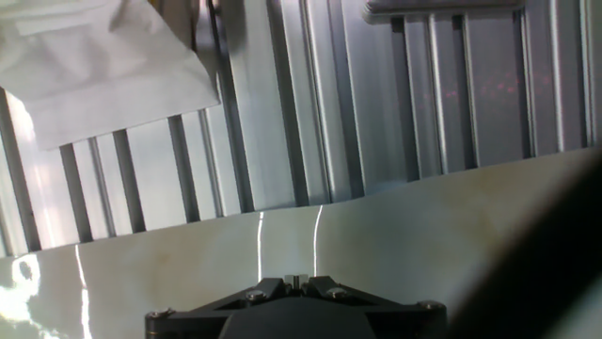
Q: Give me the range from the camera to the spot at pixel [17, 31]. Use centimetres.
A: 24.9 cm
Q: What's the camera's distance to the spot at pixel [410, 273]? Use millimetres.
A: 302 mm
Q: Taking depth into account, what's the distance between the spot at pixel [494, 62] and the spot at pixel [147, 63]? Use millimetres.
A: 226 mm
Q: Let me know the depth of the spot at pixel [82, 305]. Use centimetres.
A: 31.5 cm
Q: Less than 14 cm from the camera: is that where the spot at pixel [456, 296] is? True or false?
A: False
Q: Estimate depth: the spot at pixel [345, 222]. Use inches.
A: 11.7 in
